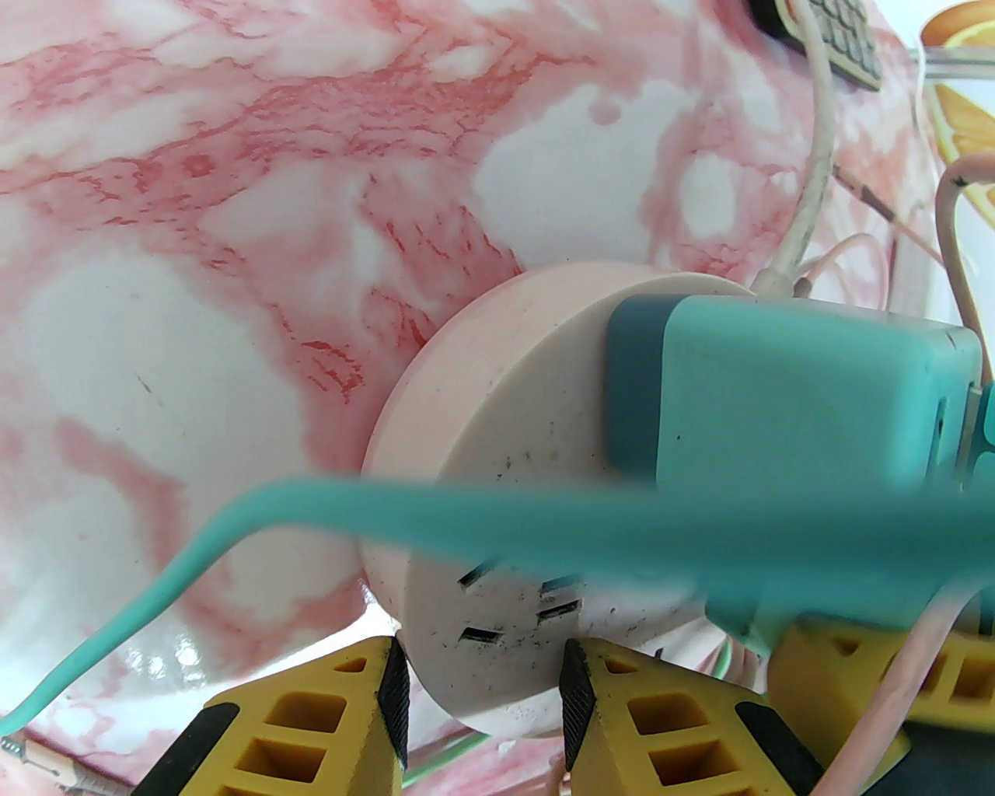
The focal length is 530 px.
How far are the tips of the gripper jaws from the teal charger at x=744, y=396? Roughly 2.7 in.
